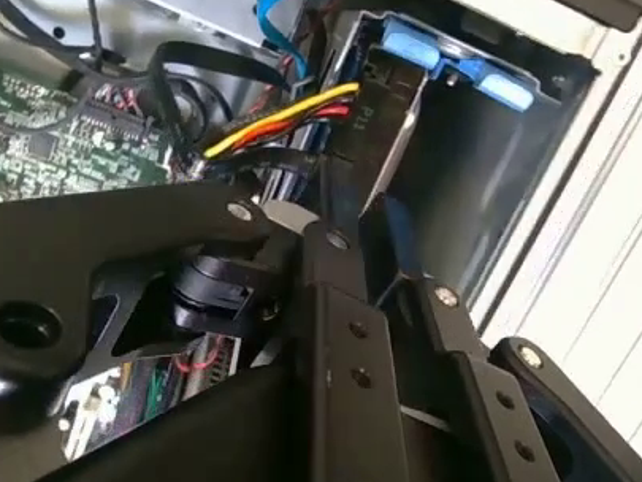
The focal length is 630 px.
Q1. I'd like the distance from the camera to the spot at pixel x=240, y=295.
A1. about 10.8 cm

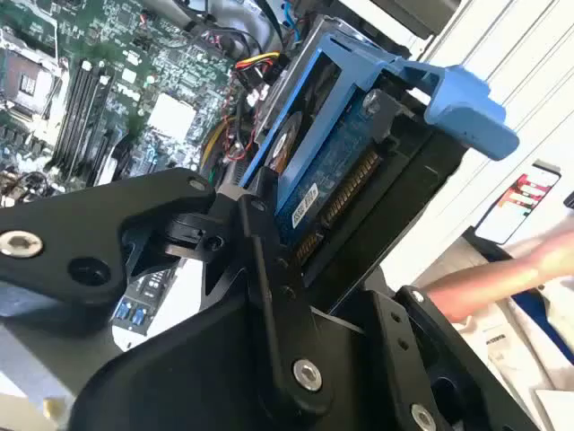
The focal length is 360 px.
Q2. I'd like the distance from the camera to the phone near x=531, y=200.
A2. about 63.3 cm

